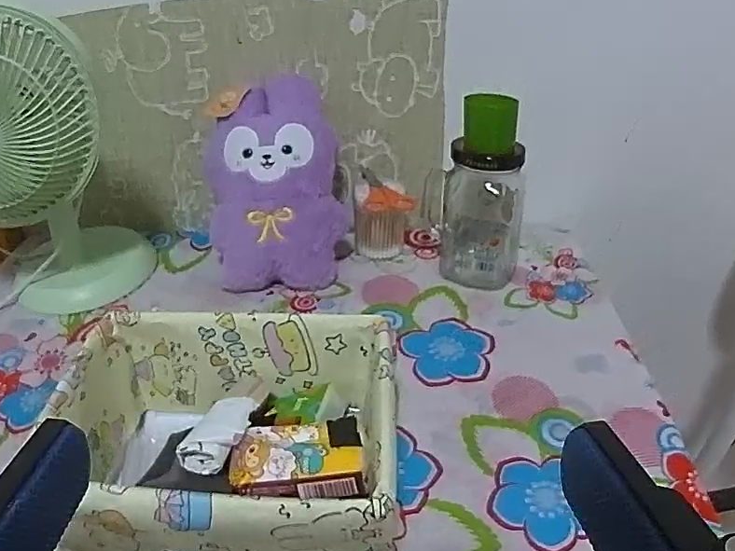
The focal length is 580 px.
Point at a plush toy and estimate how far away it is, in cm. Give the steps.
Location: (275, 184)
Edge pixels: (210, 191), (336, 178)
Apparent size = sqrt((336 - 210)^2 + (191 - 178)^2) = 127 px
True size ≈ 13.0 cm
Distance from the camera = focal length * true size / apparent size = 580 * 13.0 / 127 = 59.4 cm
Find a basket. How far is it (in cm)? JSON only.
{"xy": [236, 543], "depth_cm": 25.6}
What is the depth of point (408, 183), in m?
0.67
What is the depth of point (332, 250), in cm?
58.3
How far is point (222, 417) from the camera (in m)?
0.33
